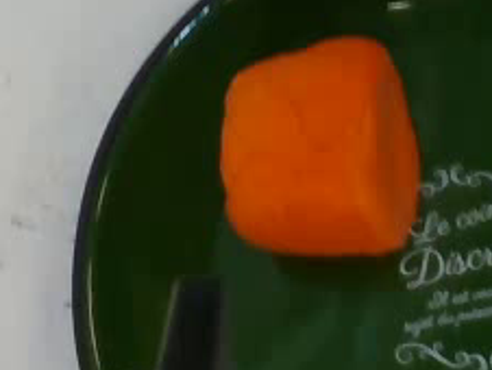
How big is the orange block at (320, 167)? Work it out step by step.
Real span ≈ 6.3 cm
Edge pixels: (320, 42), (320, 255)
Span in the image = 255 - 42 = 213 px
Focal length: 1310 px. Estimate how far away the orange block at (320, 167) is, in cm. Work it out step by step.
Distance = focal length × real span / span in the image = 1310 × 6.3 / 213 = 38.7 cm
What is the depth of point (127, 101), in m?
0.417
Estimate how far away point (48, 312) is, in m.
0.429
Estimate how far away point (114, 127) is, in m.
0.415
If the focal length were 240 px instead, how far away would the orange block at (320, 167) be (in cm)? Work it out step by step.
Distance = focal length × real span / span in the image = 240 × 6.3 / 213 = 7.1 cm
